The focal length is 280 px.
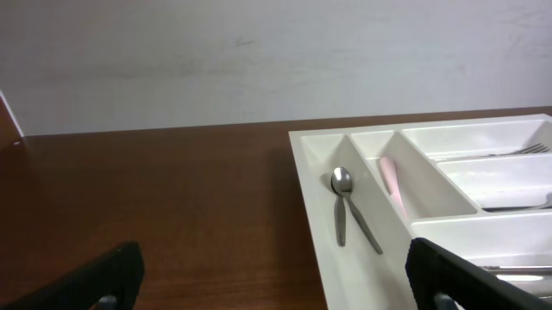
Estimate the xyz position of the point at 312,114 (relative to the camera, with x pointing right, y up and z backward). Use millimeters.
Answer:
(80, 91, -624)

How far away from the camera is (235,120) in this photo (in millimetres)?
621

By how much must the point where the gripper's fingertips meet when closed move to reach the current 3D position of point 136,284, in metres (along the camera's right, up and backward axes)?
(-0.046, -0.009, 0.003)

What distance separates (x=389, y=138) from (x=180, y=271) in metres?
0.354

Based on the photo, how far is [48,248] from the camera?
33.1 centimetres

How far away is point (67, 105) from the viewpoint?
0.585m

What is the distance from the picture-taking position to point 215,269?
0.293 meters

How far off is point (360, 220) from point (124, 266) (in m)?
0.300

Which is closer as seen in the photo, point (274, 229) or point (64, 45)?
point (274, 229)

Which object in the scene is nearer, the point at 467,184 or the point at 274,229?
the point at 274,229

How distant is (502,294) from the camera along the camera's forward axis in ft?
0.192

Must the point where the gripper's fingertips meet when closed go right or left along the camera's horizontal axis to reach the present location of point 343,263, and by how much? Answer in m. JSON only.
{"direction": "right", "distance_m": 0.071}

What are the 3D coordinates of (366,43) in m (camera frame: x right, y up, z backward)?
(0.180, 0.224, -0.555)

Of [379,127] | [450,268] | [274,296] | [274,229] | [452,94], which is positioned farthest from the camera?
[452,94]

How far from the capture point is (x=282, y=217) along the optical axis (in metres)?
0.357

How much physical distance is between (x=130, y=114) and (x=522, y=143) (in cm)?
74.0

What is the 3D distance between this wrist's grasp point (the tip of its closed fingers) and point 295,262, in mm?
217

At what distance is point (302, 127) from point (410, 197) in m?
0.274

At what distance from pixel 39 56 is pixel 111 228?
0.421 meters

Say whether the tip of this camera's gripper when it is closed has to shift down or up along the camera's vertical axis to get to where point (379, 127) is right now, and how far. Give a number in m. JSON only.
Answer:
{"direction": "up", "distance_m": 0.081}

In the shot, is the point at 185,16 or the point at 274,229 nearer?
the point at 274,229

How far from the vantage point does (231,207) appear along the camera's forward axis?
1.244ft

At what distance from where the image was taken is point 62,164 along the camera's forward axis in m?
0.505

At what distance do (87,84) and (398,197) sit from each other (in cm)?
61.6

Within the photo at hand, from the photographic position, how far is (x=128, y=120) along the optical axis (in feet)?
1.993

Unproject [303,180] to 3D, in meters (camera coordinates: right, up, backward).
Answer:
(0.032, -0.030, -0.341)

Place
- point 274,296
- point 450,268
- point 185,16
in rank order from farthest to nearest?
point 185,16 → point 274,296 → point 450,268
